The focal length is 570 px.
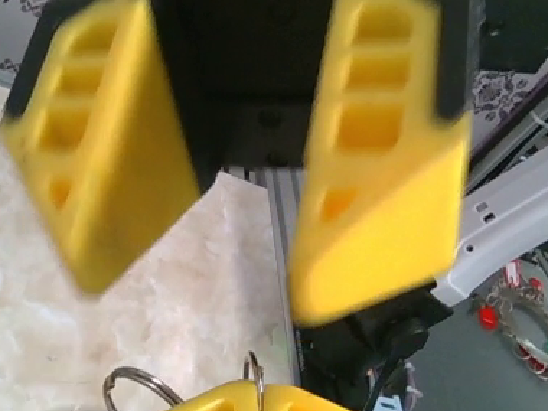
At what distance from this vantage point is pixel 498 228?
0.434 m

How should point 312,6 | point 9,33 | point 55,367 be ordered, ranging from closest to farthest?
1. point 312,6
2. point 55,367
3. point 9,33

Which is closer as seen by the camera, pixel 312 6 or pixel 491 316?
pixel 312 6

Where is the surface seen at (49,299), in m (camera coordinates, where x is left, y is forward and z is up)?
(0.173, 0.431, -0.072)

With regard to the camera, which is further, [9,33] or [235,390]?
[9,33]

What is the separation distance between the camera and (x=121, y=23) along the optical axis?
120mm

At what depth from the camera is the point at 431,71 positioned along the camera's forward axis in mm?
97

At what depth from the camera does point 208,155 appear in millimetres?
167

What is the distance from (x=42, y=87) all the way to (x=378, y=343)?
396 millimetres

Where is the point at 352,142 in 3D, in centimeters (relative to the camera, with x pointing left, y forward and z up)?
(-1.3, 9.8, 1.1)

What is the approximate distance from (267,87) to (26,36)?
56.6 centimetres

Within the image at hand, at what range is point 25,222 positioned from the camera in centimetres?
46.7

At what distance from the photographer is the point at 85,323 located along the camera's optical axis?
1.422ft

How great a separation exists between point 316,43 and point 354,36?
39mm

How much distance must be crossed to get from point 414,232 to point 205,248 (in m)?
0.479

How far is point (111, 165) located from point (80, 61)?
0.026 metres

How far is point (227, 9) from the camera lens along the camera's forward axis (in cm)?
14.2

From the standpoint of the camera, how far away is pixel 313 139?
0.095 m

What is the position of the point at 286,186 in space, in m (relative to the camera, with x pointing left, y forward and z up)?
(-0.015, 0.713, 0.023)

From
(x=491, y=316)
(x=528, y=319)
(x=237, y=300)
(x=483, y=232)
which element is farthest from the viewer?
(x=528, y=319)

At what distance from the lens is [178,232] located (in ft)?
1.824

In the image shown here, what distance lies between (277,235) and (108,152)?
53.1 cm

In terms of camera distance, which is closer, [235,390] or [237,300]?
[235,390]
